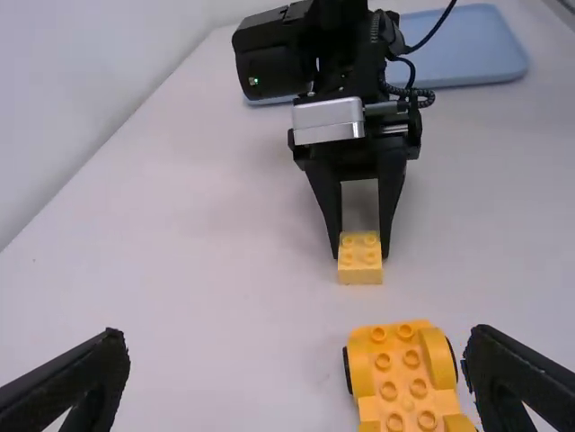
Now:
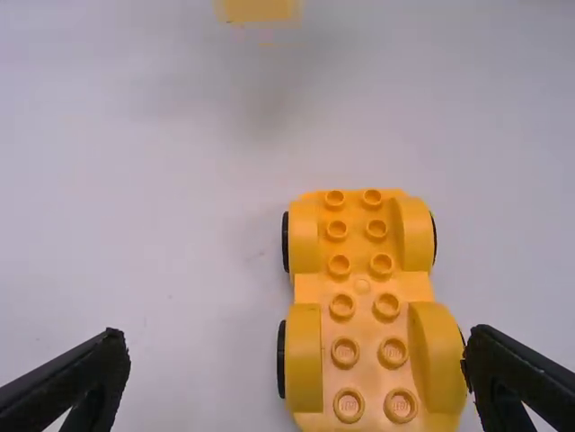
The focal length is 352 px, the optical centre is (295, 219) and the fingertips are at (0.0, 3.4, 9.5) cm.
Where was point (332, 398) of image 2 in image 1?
out of view
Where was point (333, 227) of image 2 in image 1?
[380, 358]
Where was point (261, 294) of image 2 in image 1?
[334, 413]
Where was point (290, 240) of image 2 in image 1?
[351, 370]
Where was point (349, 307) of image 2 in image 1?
[400, 422]
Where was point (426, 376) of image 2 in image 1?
out of view
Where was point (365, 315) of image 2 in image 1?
[413, 428]
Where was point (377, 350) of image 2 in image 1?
out of view
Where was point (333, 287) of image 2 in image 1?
[387, 407]
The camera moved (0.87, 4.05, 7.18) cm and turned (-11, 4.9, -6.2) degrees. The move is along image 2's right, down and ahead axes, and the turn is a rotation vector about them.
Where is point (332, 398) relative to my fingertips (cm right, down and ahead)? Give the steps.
Match in image 1: out of view, so can't triangulate
Depth: about 11.1 cm
Right of the camera = (x - centre x) * depth / focal length = (332 - 295) * 11.1 / 352 = 1.2 cm
Down from the camera = (y - centre y) * depth / focal length = (398 - 219) * 11.1 / 352 = 5.6 cm
From the fingertips = (right, down, depth) - fingertips = (1.2, 5.6, 11.1) - (0.0, 3.4, 9.5) = (1.2, 2.2, 1.6) cm
Is that point where the fingertips would close? no
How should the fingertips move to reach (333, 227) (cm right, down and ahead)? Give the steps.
Match in image 1: (380, 358)
Lens distortion: small
Without the rotation = (380, 358) rotated by (11, -4.9, 6.2) degrees = (334, 289)
Parallax in y = 289 - 227 = 62 px
Pixels from centre = 289 - 219 = 70 px
Depth = (focal length * move down - pixels from centre * move ahead) / parallax = (352 * 4.05 - 70 * 7.18) / 62 = (1425.6 - 502.6) / 62 = 923 / 62 = 14.9 cm
Right of the camera = (x - centre x) * depth / focal length = (333 - 295) * 14.9 / 352 = 1.6 cm
Down from the camera = (y - centre y) * depth / focal length = (227 - 219) * 14.9 / 352 = 0.3 cm
From the fingertips = (right, down, depth) - fingertips = (1.6, 0.3, 14.9) - (0.0, 3.4, 9.5) = (1.6, -3.1, 5.4) cm
Is that point where the fingertips would close? no
